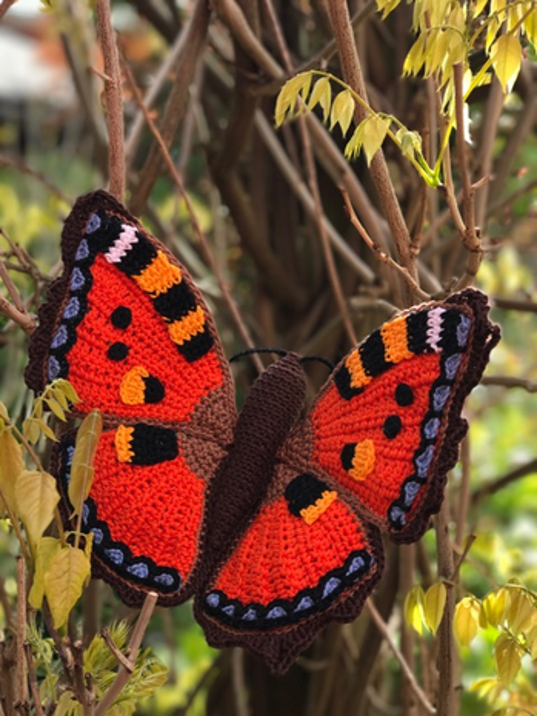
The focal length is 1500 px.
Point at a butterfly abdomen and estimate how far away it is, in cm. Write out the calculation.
Location: (253, 455)
Edge pixels: (205, 573), (294, 354)
Size in the image = √((294 - 205)² + (573 - 354)²) = 236 px
Actual size ≈ 17.3 cm
Depth = focal length × actual size / size in the image = 1500 × 17.3 / 236 = 110.0 cm
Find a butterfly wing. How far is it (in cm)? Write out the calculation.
Location: (137, 394)
Edge pixels: (106, 194), (168, 601)
Size in the image = √((168 - 106)² + (601 - 194)²) = 412 px
Actual size ≈ 29.7 cm
Depth = focal length × actual size / size in the image = 1500 × 29.7 / 412 = 108.1 cm
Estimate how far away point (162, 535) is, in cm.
108.0
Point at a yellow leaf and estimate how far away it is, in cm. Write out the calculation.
Location: (85, 459)
Edge pixels: (74, 513), (94, 410)
Size in the image = √((94 - 74)² + (513 - 410)²) = 105 px
Actual size ≈ 6.9 cm
Depth = focal length × actual size / size in the image = 1500 × 6.9 / 105 = 98.6 cm
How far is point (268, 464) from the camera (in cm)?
110.0
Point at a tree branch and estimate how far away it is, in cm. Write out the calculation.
Location: (133, 655)
Edge pixels: (103, 715), (154, 593)
Size in the image = √((154 - 103)² + (715 - 593)²) = 132 px
Actual size ≈ 8.6 cm
Depth = focal length × actual size / size in the image = 1500 × 8.6 / 132 = 97.7 cm
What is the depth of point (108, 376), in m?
1.080
